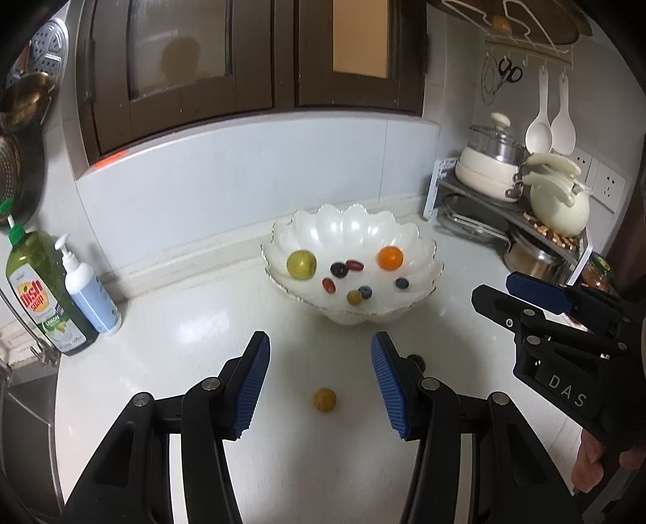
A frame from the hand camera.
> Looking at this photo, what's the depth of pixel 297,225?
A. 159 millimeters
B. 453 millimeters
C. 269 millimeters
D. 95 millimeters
B.
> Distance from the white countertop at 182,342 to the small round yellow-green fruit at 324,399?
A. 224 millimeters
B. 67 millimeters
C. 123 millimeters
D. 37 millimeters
A.
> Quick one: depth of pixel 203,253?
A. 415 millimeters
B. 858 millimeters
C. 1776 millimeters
A.
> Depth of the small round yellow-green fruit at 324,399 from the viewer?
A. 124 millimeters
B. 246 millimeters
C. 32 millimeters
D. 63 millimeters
B.
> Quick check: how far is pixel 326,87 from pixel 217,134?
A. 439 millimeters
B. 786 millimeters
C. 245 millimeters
C.
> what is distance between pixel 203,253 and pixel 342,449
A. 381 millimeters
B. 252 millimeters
A.
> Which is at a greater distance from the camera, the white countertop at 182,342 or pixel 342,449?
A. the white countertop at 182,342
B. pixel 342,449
A.
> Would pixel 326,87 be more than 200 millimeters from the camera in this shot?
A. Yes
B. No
A.
